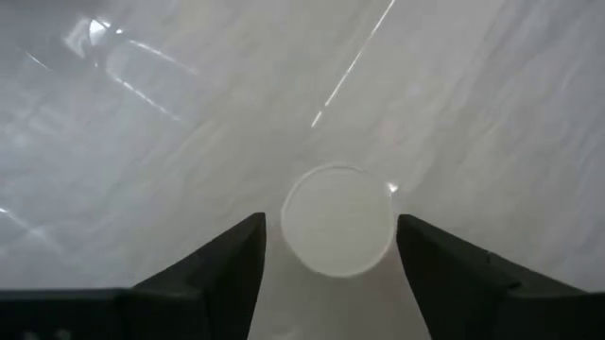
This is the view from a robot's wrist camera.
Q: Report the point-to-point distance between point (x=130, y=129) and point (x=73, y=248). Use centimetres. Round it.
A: 6 centimeters
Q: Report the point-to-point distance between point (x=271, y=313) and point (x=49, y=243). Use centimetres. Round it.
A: 10 centimeters
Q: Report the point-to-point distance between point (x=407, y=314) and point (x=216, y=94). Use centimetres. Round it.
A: 12 centimeters
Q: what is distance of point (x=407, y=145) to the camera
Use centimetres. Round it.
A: 13 centimeters
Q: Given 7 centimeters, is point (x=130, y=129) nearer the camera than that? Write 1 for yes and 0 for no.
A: 0
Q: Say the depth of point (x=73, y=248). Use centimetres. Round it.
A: 13 centimeters
